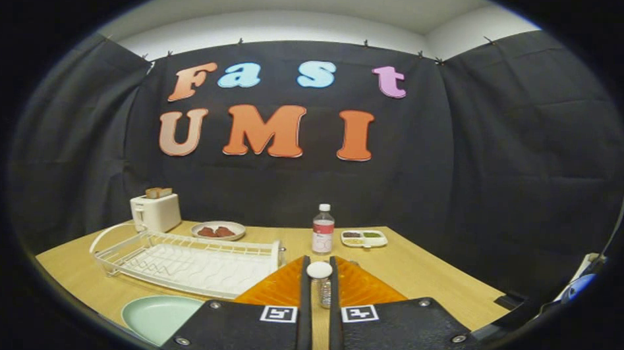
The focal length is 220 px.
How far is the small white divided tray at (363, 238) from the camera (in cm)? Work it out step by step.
Actual size ~ 16.0 cm
Opposite edges: (340, 239), (387, 239)
Apparent size = 387 - 340 = 47 px
Depth = focal length * actual size / apparent size = 220 * 16.0 / 47 = 74.9 cm
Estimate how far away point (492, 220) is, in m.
0.633
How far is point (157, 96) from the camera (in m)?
0.816
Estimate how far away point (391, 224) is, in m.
0.909
